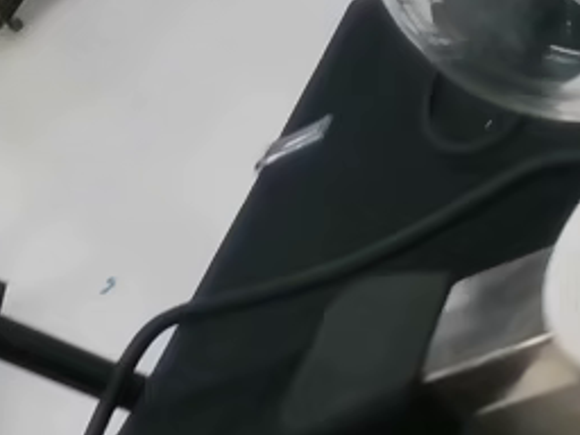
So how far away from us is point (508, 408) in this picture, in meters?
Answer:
approx. 0.233 m
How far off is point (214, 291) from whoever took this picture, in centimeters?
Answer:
approx. 62.9 cm
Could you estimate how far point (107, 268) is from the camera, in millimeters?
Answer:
approx. 2880 mm
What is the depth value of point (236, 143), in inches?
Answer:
approx. 115.1 in
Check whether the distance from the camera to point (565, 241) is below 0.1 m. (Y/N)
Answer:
N
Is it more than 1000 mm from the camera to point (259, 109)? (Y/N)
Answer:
Y
